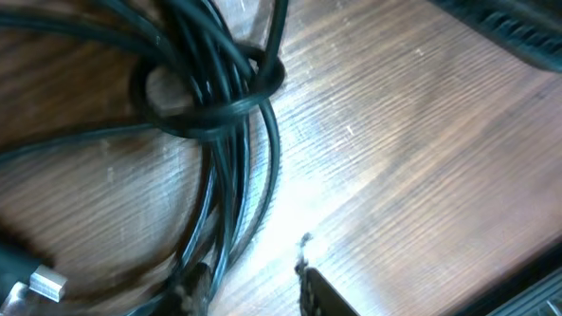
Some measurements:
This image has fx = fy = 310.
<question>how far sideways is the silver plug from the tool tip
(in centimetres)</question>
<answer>Left by 8.2 cm</answer>
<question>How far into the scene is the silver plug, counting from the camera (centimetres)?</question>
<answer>11.4 cm</answer>
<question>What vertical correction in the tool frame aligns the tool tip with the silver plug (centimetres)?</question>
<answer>Down by 1.5 cm</answer>
